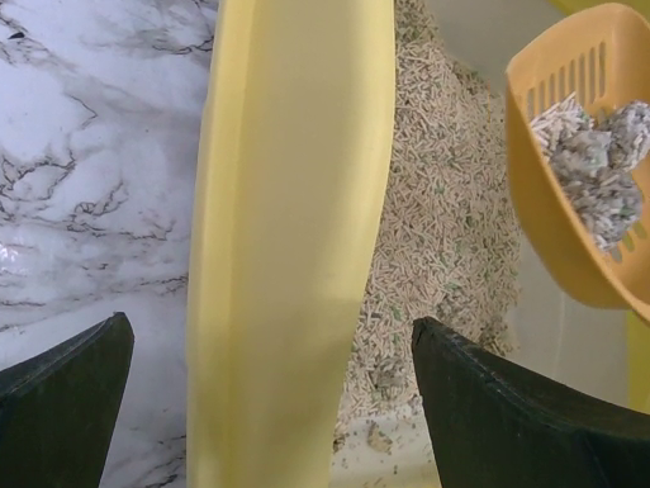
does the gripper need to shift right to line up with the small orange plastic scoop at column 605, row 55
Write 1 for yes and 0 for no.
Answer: 1
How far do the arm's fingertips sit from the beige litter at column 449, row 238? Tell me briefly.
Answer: 214 millimetres in a straight line.
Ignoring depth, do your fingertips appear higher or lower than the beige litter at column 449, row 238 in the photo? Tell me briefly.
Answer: The fingertips are lower in the photo.
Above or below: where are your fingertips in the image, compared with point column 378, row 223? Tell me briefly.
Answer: The fingertips appear below point column 378, row 223 in the image.
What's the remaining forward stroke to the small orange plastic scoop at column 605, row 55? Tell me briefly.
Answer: Around 112 millimetres forward.
